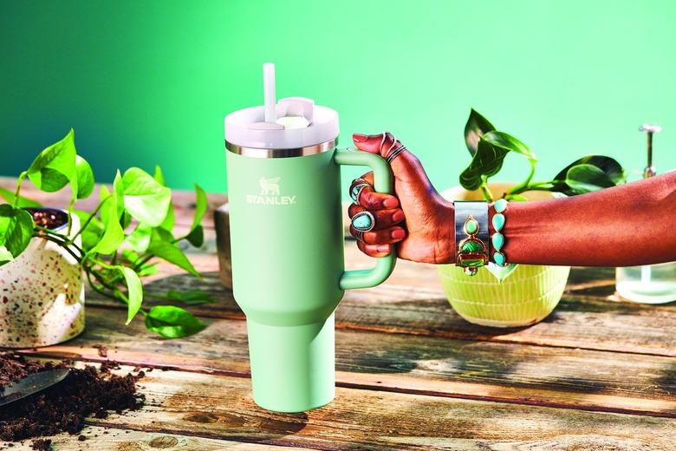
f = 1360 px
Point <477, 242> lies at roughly 1.29 meters from the camera.
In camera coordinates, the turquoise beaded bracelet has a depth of 1.29 meters.
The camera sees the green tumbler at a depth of 1.19 meters.
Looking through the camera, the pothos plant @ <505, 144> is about 1.38 meters away.
